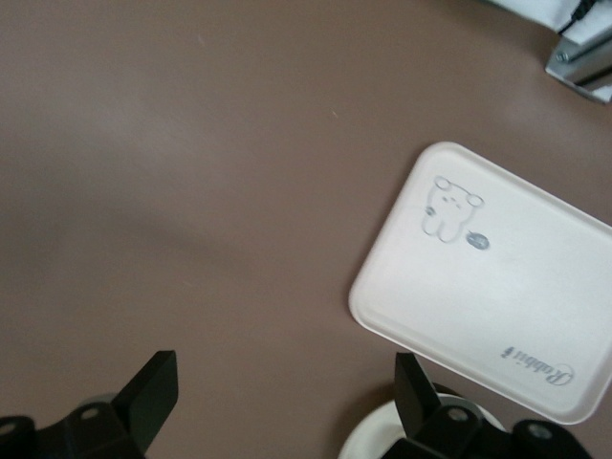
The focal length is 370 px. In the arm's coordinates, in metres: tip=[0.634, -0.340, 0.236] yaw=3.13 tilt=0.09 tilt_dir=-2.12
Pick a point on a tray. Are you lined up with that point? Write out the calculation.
Tray: pixel (497, 297)
Spot straight below the gripper: (289, 288)
Gap right in the picture ≈ 0.231 m
Gap up in the picture ≈ -0.015 m
Picture right, in the arm's axes = (cos(yaw), sin(yaw)) = (cos(3.13), sin(3.13)) = (-1.000, 0.012)
Picture up, in the arm's axes = (-sin(yaw), cos(yaw)) = (-0.012, -1.000)
Move = gap right × picture right + gap up × picture up = 0.231 × (-1.000, 0.012) + (-0.015) × (-0.012, -1.000) = (-0.231, 0.018) m
New position = tip + move = (0.634, -0.340) + (-0.231, 0.018) = (0.403, -0.322) m
Distance to move = √((-0.231)² + 0.018²) = 0.232 m
Lined up (within 0.02 m)? 0.232 ≥ 0.02, so no
